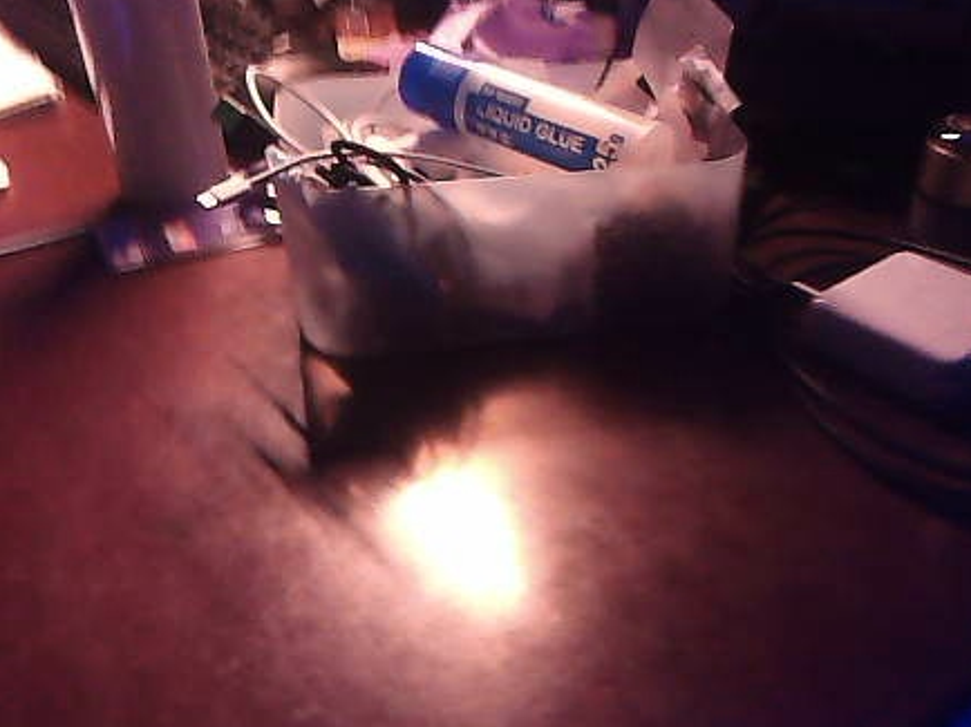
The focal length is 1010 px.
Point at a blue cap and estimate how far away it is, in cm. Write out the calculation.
Position in the image: (430, 74)
Endpoints: (422, 112), (448, 52)
Span in pixels = sqrt((448 - 422)^2 + (112 - 52)^2) = 65 px
Real span ≈ 3.3 cm
Distance from the camera = focal length * real span / span in pixels = 1010 * 3.3 / 65 = 51.3 cm
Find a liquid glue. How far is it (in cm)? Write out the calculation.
Position in the image: (555, 126)
Endpoints: (522, 154), (547, 84)
Span in pixels = sqrt((547 - 522)^2 + (154 - 84)^2) = 74 px
Real span ≈ 3.6 cm
Distance from the camera = focal length * real span / span in pixels = 1010 * 3.6 / 74 = 49.1 cm
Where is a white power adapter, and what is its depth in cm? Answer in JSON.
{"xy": [927, 327], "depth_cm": 45.4}
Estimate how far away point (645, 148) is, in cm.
47.0
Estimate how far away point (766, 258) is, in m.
0.565
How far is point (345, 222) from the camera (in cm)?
44.5
